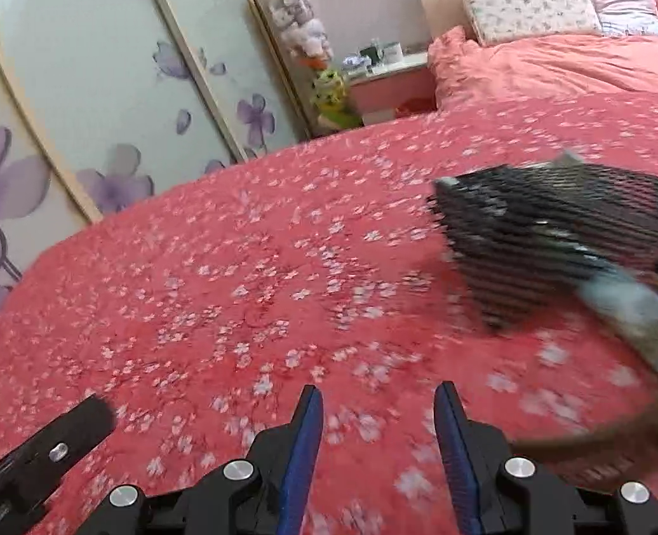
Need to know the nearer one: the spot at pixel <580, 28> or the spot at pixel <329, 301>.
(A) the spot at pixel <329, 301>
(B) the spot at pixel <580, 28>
(A)
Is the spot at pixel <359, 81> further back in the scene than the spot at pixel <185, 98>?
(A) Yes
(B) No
(A)
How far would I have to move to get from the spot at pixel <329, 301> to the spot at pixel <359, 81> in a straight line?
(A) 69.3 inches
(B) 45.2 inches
(A)
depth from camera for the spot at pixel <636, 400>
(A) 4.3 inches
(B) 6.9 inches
(A)
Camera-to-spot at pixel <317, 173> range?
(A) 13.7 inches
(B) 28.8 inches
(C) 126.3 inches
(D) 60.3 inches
(A)
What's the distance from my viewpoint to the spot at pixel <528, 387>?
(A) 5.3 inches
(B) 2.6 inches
(A)
